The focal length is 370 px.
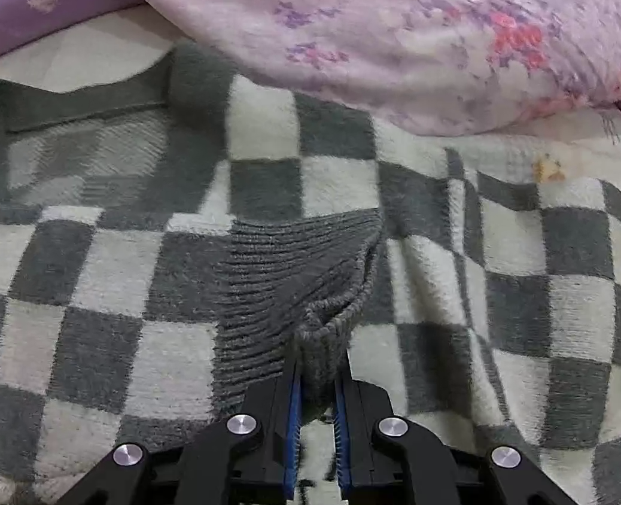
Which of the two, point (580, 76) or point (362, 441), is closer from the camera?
point (362, 441)

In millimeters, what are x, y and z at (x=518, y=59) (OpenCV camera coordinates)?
(144, -136, 200)

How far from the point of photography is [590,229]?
0.183 metres

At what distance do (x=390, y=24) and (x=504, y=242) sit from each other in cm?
16.8

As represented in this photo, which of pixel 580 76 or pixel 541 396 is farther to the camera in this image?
pixel 580 76

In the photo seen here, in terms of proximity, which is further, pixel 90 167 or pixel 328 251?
pixel 90 167

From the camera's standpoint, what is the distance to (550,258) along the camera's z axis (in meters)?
0.187

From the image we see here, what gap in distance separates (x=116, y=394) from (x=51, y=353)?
0.039 metres

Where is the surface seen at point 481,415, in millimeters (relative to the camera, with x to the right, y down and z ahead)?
(83, 79, 152)

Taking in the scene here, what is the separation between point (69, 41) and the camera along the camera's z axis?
0.263 m

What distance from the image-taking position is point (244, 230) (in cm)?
15.9

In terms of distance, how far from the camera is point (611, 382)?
153mm

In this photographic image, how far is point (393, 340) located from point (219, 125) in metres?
0.157

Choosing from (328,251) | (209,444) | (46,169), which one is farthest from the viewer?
(46,169)

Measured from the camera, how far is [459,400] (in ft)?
0.522

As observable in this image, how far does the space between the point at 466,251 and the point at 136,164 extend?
0.672 feet

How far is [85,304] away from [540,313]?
0.232 metres

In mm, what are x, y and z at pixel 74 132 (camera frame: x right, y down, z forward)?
(-170, -87, 215)

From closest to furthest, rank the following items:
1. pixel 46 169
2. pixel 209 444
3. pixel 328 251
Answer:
pixel 209 444 → pixel 328 251 → pixel 46 169

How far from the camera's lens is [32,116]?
0.214 m

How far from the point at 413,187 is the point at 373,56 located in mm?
99

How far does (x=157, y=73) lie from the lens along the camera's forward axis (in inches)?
9.18

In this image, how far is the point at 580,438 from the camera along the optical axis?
142 millimetres
